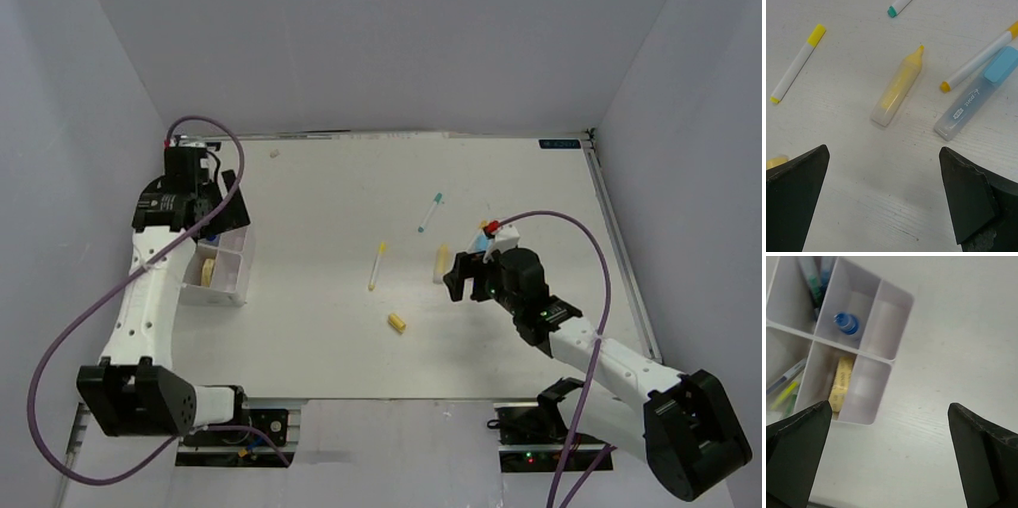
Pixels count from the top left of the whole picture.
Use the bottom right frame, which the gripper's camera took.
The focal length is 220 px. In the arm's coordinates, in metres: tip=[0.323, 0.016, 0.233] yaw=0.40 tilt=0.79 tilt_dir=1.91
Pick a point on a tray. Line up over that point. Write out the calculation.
Tray: at (899, 293)
Spot straight below the gripper: (886, 383)
Offset right in the image ≈ 0.017 m
Offset up in the image ≈ 0.120 m
Image right, in the arm's axes = (cos(yaw), sin(yaw)) = (cos(0.40), sin(0.40)) = (0.921, 0.389)
Image up, in the arm's axes = (-sin(yaw), cos(yaw)) = (-0.389, 0.921)
Move = offset right × image right + offset up × image up = 0.017 × (0.921, 0.389) + 0.120 × (-0.389, 0.921) = (-0.031, 0.117) m
Goal = tip + move = (0.323, 0.016) + (-0.031, 0.117) = (0.292, 0.133) m
Distance to move = √((-0.031)² + 0.117²) = 0.121 m
Lined up before the move (within 0.02 m)? 0.121 ≥ 0.02, so no
